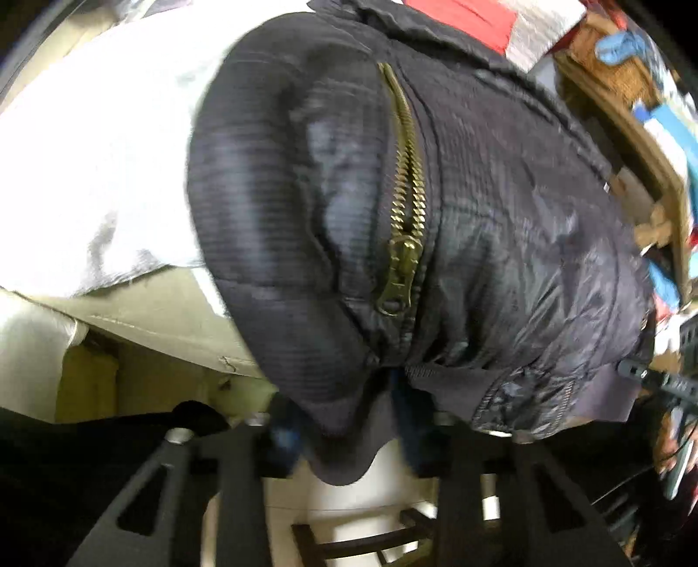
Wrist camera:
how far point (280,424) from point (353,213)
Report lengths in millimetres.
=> 62
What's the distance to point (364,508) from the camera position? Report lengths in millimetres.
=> 448
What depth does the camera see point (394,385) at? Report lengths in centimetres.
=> 8.7
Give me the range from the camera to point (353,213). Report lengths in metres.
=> 0.058
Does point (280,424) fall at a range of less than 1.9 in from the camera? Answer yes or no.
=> No.
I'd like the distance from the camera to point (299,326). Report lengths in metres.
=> 0.059
